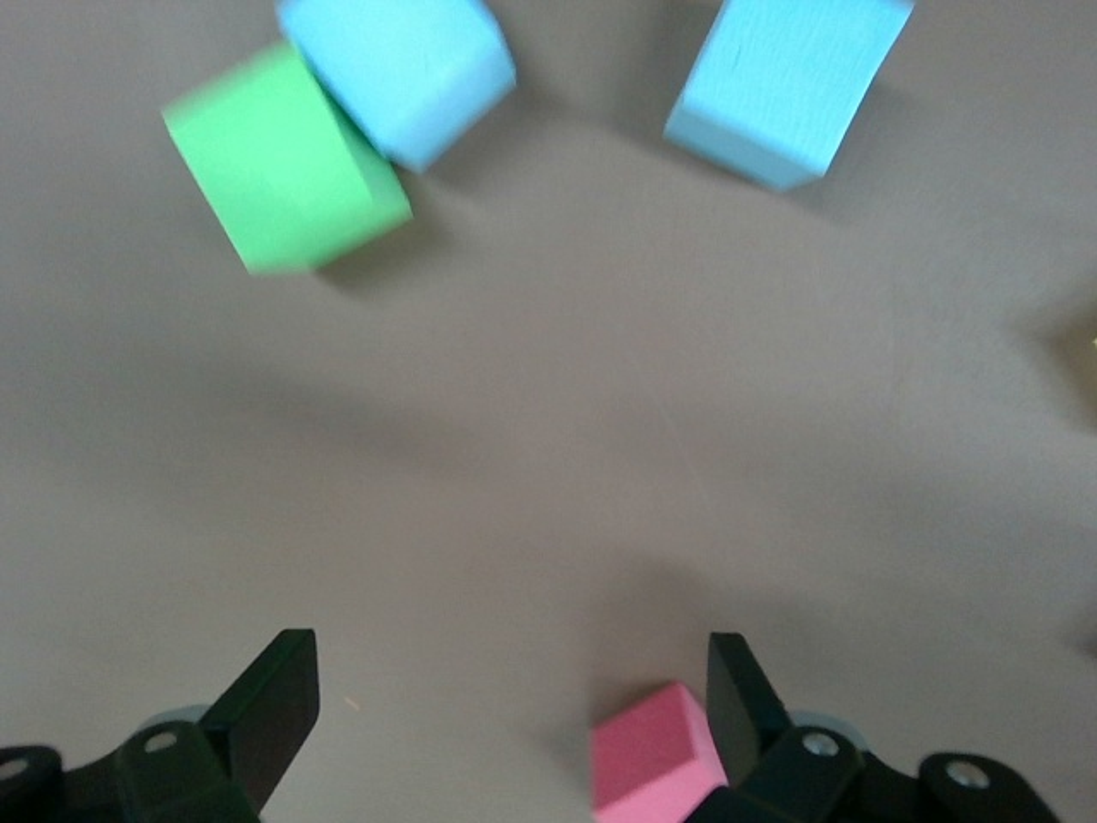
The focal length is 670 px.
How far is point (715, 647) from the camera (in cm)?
13.9
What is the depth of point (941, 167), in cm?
29.5
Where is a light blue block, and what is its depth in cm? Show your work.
Location: (782, 72)
Edge pixels: (710, 32), (857, 105)
Apparent size = sqrt((857 - 710)^2 + (105 - 32)^2) = 164 px
Physical size: about 5.9 cm
Depth = focal length * physical size / apparent size = 670 * 5.9 / 164 = 24.1 cm
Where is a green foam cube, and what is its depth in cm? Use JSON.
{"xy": [295, 184], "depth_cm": 25.5}
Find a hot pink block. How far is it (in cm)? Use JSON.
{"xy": [657, 767], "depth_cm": 31.6}
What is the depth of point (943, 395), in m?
0.317
